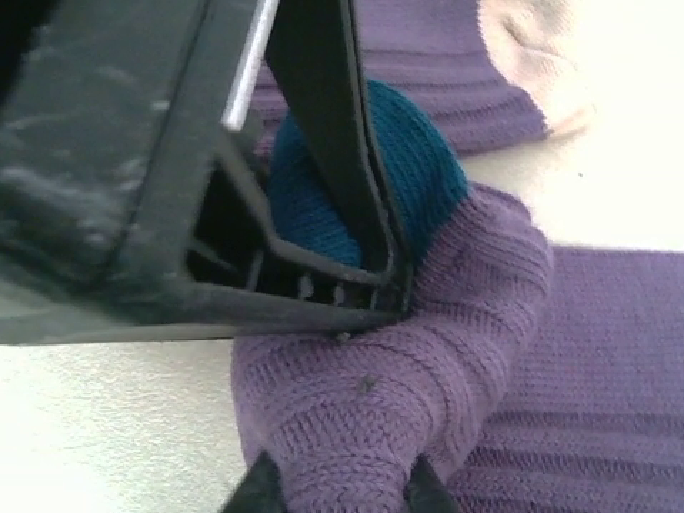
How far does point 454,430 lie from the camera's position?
90 millimetres

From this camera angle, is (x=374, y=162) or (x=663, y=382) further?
(x=663, y=382)

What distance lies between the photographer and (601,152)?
163 millimetres

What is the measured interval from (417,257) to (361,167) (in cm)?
2.6

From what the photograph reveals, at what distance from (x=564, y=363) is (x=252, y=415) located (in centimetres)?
7.5

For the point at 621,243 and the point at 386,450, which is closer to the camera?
the point at 386,450

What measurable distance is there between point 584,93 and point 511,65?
21 millimetres

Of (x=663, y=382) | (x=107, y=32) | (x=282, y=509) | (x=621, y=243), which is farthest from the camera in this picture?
(x=621, y=243)

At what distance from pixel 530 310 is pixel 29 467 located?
0.105 metres

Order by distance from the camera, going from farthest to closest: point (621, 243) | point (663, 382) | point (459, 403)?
point (621, 243) > point (663, 382) > point (459, 403)

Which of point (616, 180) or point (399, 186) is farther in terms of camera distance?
point (616, 180)

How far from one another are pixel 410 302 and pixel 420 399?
0.027 metres

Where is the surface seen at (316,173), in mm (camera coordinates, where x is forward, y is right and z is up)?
(95, -4, 14)

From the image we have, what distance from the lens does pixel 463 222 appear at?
10.3cm

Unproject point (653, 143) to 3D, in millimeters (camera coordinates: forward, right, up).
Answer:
(166, 91, 33)

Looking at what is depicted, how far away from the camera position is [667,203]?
15.7 cm

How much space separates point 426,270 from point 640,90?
0.375ft

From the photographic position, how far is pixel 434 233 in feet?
0.348

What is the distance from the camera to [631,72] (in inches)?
6.99

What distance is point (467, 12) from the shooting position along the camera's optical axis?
0.535 ft

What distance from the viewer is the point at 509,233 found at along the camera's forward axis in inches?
3.96

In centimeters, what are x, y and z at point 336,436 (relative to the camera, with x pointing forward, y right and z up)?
(7.3, -0.1, -2.4)

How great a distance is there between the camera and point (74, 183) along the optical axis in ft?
0.104
